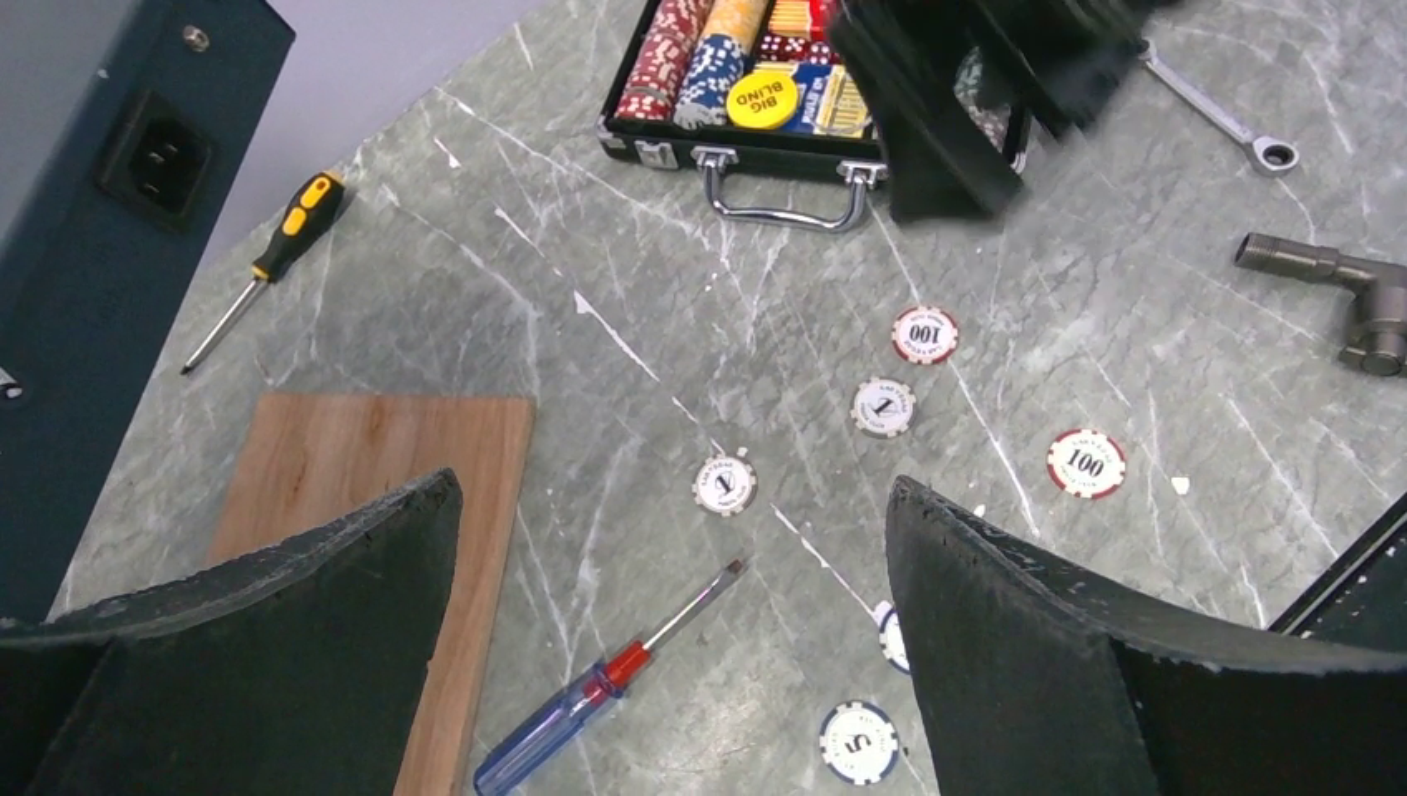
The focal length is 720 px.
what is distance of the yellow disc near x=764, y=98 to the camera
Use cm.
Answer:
49.8cm
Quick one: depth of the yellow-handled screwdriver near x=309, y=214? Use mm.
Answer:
577mm
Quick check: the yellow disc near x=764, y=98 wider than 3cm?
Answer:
yes
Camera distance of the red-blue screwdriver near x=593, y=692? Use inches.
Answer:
15.6in
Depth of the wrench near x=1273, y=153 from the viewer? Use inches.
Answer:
17.4in
